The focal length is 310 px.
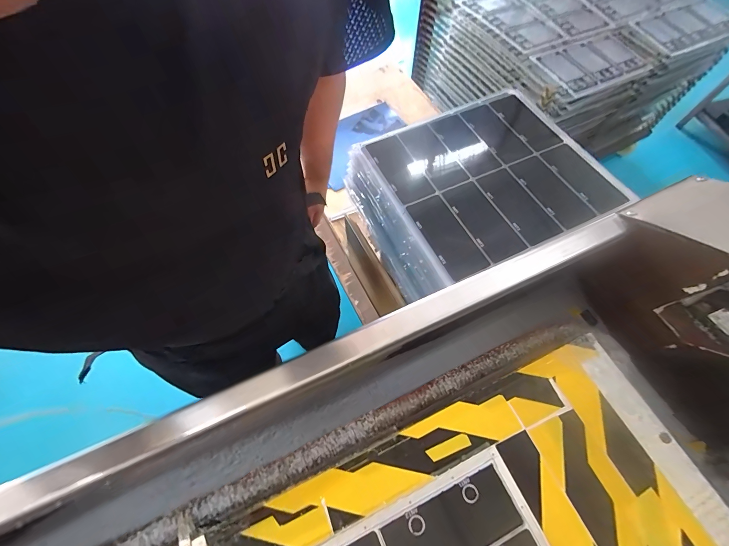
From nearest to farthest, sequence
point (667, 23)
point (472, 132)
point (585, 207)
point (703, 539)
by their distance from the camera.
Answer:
point (703, 539) < point (585, 207) < point (472, 132) < point (667, 23)

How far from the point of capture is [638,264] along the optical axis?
37.4 cm

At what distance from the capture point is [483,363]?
0.391m

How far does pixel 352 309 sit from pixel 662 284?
32.33 inches

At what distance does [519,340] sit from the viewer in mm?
398

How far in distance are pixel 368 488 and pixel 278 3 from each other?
46.7 cm

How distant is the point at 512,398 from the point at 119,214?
442mm

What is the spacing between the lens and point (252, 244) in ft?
1.079

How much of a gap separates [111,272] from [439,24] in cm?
140.7

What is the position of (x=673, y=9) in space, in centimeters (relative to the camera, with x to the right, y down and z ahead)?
(110.4, -94.3, 109.5)

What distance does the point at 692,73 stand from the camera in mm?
1189

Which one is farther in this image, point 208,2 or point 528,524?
point 528,524

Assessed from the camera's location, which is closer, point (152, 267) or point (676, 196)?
point (152, 267)

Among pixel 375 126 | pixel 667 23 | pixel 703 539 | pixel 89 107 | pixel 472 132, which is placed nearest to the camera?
pixel 89 107

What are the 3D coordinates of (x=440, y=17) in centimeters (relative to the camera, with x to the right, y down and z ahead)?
(28.5, -96.4, 115.4)

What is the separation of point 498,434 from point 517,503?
0.205 ft

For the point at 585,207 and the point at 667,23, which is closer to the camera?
the point at 585,207

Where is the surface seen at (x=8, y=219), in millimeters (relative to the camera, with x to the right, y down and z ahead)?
(-266, -40, 229)

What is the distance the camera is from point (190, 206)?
1.006 ft

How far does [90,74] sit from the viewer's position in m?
0.253

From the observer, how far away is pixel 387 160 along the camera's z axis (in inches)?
19.04

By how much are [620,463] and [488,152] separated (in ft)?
1.416

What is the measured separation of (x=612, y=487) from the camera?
1.029ft
